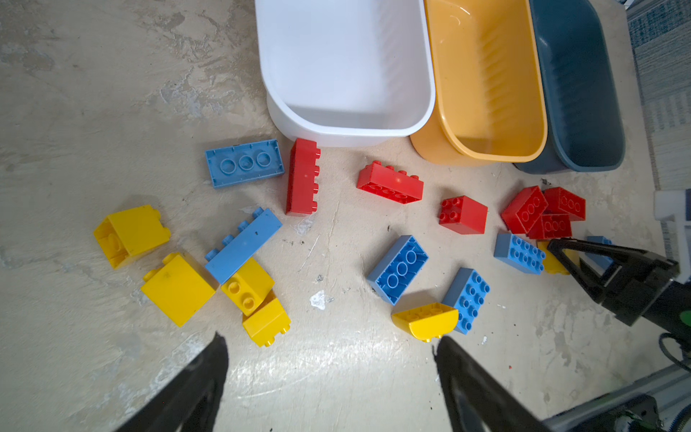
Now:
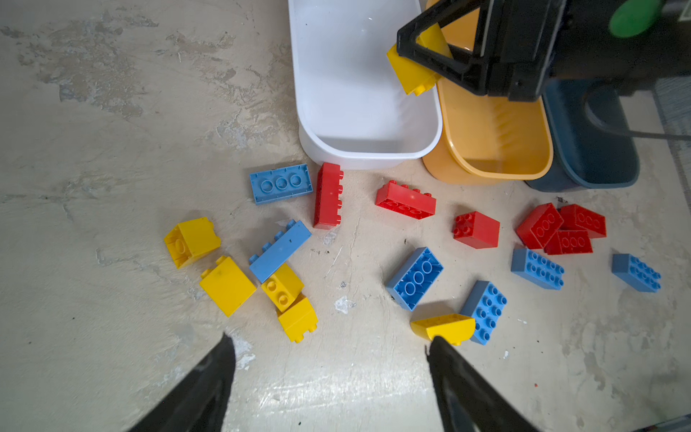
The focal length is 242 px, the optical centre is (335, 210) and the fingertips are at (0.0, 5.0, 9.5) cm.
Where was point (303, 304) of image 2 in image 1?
[272, 306]
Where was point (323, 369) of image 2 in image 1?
[297, 371]
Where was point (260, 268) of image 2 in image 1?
[218, 267]
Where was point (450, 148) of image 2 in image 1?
[442, 124]
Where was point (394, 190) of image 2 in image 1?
[379, 172]
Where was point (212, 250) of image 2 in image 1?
[160, 244]
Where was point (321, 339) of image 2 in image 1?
[295, 339]
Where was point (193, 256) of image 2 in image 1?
[131, 254]
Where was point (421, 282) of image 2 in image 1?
[405, 273]
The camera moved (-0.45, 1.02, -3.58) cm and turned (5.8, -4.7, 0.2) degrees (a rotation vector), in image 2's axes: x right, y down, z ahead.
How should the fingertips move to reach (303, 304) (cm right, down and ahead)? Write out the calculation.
In image 1: (272, 306)
Lens distortion: small
With the camera's turn undone = (272, 306) rotated by (-5.8, 4.7, -0.2) degrees = (291, 334)
Disparity in y = 334 − 304 = 30 px
Pixels from centre = 334 − 210 = 124 px
Depth = (focal length × move down − pixels from centre × move ahead) ÷ disparity = (242 × 1.02 − 124 × (-3.58)) ÷ 30 = (246.84 − (-443.92)) ÷ 30 = 690.76 ÷ 30 = 23.0 cm
Right of the camera ≈ -3.0 cm
Down from the camera ≈ 8.4 cm
Offset = (right, down, depth) − fingertips = (-3.0, 8.4, 23.0) − (0.0, 5.0, 9.5) = (-3.0, 3.4, 13.5) cm
Between the fingers? no
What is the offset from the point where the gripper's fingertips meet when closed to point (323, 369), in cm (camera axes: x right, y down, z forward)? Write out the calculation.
In image 1: (297, 371)
Lens distortion: small
With the camera's turn undone = (297, 371) rotated by (-5.8, 4.7, -0.2) degrees = (316, 407)
Disparity in y = 407 − 369 = 38 px
Pixels from centre = 407 − 210 = 197 px
Depth = (focal length × move down − pixels from centre × move ahead) ÷ disparity = (242 × 1.02 − 197 × (-3.58)) ÷ 38 = (246.84 − (-705.26)) ÷ 38 = 952.1 ÷ 38 = 25.1 cm
Right of the camera ≈ -1.2 cm
Down from the camera ≈ 15.5 cm
Offset = (right, down, depth) − fingertips = (-1.2, 15.5, 25.1) − (0.0, 5.0, 9.5) = (-1.2, 10.5, 15.6) cm
Between the fingers? no
